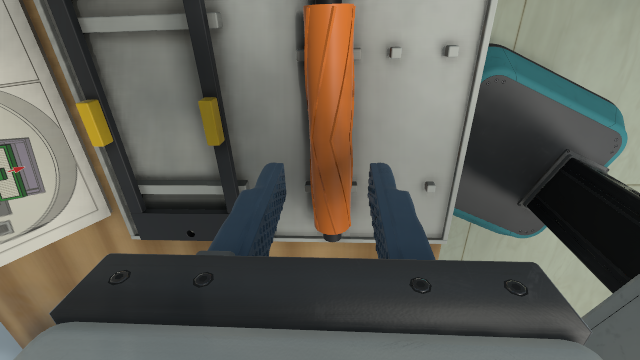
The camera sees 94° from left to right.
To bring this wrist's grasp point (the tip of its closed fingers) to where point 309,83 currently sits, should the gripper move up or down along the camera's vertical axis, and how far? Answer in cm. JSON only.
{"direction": "up", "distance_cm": 5.4}

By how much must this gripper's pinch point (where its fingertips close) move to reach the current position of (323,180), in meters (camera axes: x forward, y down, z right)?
(0.029, 0.001, -0.001)

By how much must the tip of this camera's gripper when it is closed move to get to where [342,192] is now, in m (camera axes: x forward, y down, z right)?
(0.034, 0.009, 0.011)

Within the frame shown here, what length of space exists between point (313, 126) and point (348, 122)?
21 millimetres

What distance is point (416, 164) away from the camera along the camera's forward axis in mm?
213

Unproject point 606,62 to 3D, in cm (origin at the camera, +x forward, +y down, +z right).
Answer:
(89.3, -34.8, 84.8)

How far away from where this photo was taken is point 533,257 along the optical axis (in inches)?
49.17

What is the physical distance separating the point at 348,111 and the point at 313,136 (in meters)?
0.03

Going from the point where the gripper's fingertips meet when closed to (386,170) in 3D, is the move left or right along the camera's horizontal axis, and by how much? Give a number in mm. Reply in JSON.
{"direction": "right", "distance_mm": 29}

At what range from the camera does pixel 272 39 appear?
180 mm

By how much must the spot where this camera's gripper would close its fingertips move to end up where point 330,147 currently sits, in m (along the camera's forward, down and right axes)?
(0.017, -0.019, 0.003)

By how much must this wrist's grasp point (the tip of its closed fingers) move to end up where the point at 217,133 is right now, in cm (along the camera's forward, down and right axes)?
(2.1, -2.8, -6.6)

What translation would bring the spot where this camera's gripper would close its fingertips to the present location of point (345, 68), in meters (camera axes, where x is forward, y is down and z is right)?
(-0.002, -0.059, 0.010)

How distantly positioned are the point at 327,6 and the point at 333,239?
0.15 m

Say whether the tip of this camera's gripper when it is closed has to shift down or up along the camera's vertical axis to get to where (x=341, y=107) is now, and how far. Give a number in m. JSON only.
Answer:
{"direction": "up", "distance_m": 0.041}

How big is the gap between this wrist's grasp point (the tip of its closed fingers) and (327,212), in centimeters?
4.5

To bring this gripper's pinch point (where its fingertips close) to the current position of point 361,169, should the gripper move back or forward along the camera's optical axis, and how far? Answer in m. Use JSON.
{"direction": "forward", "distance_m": 0.053}

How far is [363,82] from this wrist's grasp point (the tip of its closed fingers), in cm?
6.9

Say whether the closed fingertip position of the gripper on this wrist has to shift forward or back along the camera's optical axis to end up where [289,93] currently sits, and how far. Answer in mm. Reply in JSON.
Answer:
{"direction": "forward", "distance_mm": 31}

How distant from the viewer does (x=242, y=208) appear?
0.12m
